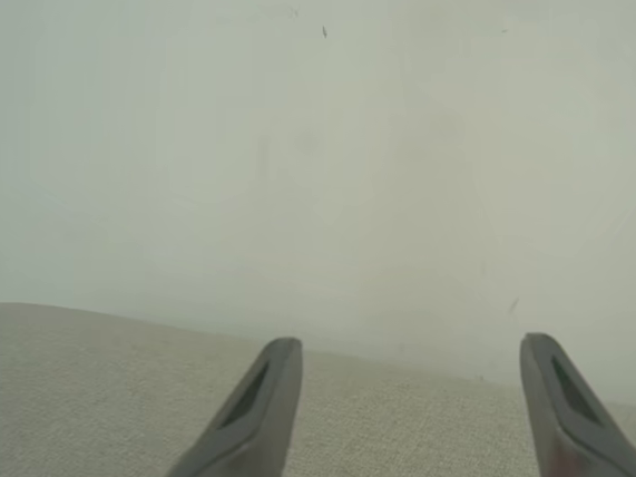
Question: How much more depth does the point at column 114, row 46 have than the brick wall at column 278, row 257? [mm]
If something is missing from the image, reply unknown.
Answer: unknown

